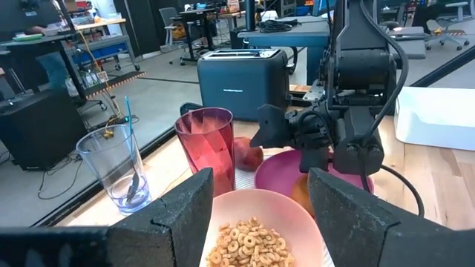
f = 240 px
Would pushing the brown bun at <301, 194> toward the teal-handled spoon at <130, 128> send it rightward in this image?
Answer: no
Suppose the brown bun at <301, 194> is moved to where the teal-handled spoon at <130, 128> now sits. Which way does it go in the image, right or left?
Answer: left
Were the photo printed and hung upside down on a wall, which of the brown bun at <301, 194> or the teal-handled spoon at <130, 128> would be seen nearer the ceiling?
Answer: the brown bun
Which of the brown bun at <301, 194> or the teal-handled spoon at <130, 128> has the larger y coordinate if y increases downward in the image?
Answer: the brown bun
